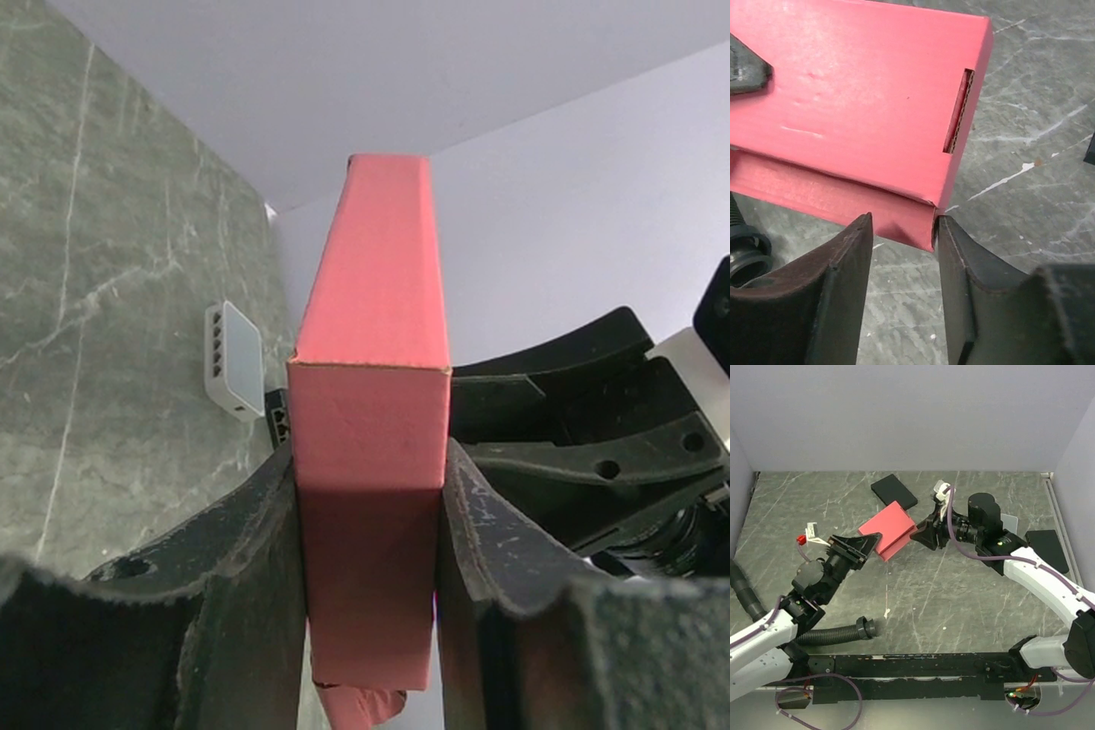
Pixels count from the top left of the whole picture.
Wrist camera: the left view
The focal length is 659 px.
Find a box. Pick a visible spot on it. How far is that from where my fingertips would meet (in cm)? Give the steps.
Where the fingertips would meet: pixel (379, 446), depth ≈ 14.9 cm
Box: pixel (371, 442), depth ≈ 10.7 cm
Forward = object depth − fingertip depth = 10.7 − 14.9 = -4.2 cm
Right of the fingertips ≈ 0.1 cm
Down from the fingertips ≈ -0.6 cm
Distance = √(forward² + right² + down²) = √((-4.2)² + 0.1² + (-0.6)²) = 4.2 cm
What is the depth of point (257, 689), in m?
0.078
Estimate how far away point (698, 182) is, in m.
0.808
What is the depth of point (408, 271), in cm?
12.8
